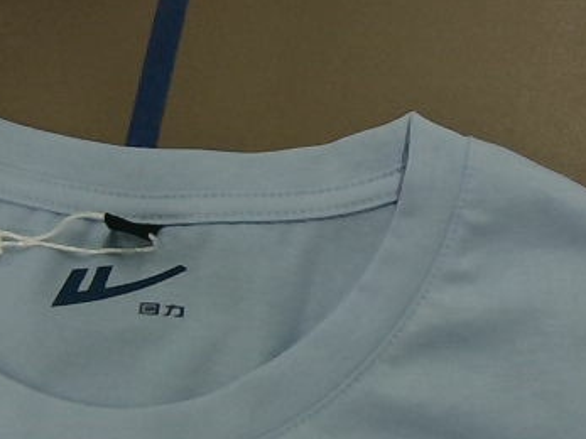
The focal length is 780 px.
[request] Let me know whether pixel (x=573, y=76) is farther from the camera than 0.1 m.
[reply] Yes
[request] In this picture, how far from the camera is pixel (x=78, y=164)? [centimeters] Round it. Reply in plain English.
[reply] The estimated depth of pixel (x=78, y=164) from the camera is 25 cm.
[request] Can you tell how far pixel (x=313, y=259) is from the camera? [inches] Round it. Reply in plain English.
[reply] Pixel (x=313, y=259) lies at roughly 9 in from the camera.
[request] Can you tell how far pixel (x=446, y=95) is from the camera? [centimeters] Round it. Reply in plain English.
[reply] The distance between the lens and pixel (x=446, y=95) is 24 cm.
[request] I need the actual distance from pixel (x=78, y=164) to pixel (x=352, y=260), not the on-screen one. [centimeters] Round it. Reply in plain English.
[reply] Measured in 3D, the distance from pixel (x=78, y=164) to pixel (x=352, y=260) is 9 cm.
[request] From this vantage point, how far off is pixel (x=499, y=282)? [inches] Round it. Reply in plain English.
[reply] Pixel (x=499, y=282) has a depth from the camera of 9 in.
